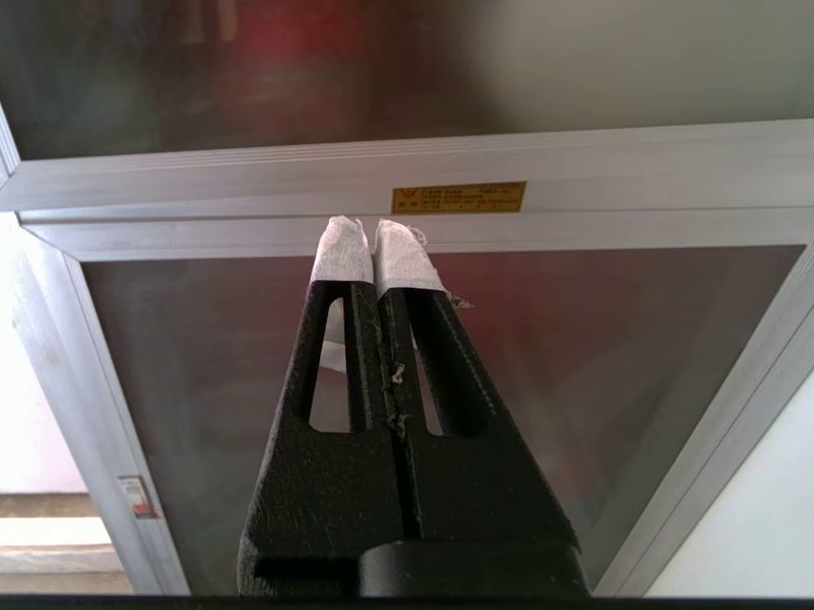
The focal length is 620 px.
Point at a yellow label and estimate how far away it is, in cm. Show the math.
Location: (458, 197)
Edges: (391, 200), (523, 197)
Size in the image = √((523 - 391)² + (200 - 197)²) = 132 px
True size ≈ 9.0 cm
Depth = focal length × true size / size in the image = 620 × 9.0 / 132 = 42.3 cm
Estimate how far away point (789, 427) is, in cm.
58.2
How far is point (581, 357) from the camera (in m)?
0.536
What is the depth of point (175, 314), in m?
0.497
